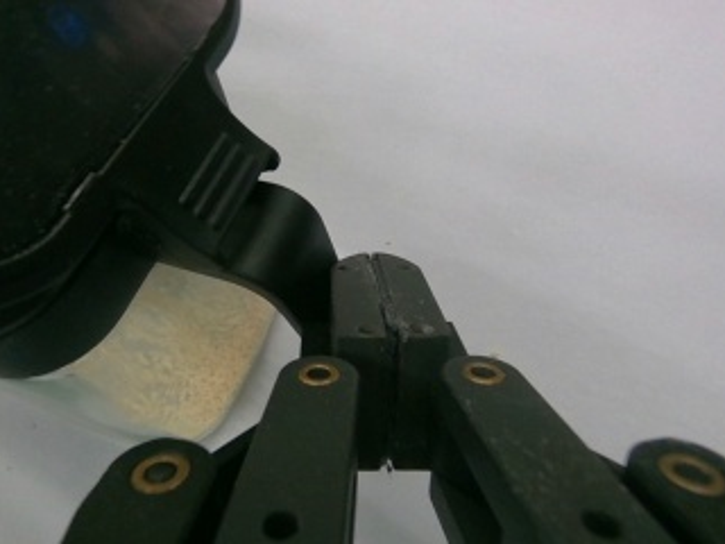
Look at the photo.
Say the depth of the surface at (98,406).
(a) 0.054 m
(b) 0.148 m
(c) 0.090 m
b
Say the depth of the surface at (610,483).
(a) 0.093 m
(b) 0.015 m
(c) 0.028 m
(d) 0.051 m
d
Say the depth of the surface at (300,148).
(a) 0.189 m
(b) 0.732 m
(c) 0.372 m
a
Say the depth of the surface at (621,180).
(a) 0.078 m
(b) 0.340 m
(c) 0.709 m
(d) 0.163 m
d
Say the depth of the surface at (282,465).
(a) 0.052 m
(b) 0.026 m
a
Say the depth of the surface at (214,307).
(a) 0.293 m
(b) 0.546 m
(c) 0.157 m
c
